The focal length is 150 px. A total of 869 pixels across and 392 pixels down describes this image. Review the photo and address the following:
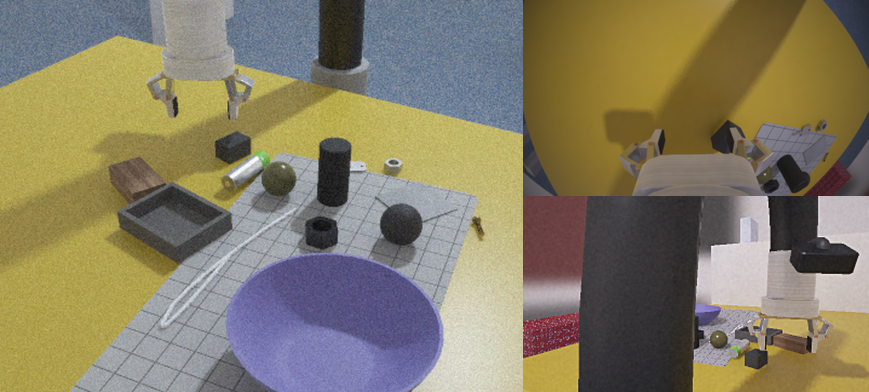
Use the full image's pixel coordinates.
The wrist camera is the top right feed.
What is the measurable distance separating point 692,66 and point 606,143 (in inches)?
7.29

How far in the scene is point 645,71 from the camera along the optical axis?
0.545 feet

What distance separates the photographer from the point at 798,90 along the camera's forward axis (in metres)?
0.185

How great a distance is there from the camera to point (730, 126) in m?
0.182

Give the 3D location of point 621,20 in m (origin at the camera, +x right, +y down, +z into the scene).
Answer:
(-0.084, -0.088, 0.140)

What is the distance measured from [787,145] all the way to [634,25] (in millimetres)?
296

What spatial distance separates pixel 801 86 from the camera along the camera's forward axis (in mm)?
183

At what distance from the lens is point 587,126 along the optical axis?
0.636 feet

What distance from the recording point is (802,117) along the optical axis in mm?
206

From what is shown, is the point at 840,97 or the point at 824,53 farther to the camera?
the point at 840,97

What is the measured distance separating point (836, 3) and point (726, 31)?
1.801m

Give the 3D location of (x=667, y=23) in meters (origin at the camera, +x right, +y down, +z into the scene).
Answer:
(-0.030, -0.080, 0.146)

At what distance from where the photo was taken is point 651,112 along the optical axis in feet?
0.616

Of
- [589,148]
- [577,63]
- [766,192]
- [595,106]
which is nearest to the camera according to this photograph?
[577,63]

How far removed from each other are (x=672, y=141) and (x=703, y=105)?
0.072 meters

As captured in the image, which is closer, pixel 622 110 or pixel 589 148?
pixel 622 110

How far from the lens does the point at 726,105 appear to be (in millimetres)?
189

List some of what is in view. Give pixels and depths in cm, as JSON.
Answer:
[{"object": "nut", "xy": [821, 124], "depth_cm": 20.7}, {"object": "ball", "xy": [764, 175], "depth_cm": 20.2}, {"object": "bolt", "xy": [826, 154], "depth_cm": 25.3}, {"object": "key", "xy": [804, 130], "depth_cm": 21.2}, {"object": "cylinder", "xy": [791, 173], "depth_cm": 19.6}, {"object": "tile", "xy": [815, 150], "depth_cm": 24.1}]
